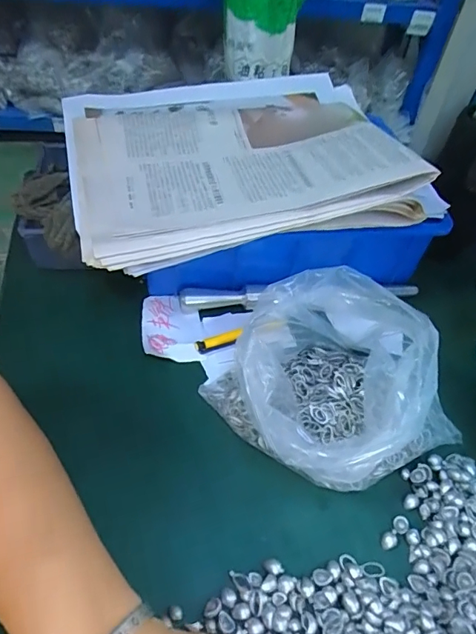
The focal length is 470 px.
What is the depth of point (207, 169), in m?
0.410
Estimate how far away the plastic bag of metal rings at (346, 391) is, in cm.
34.9
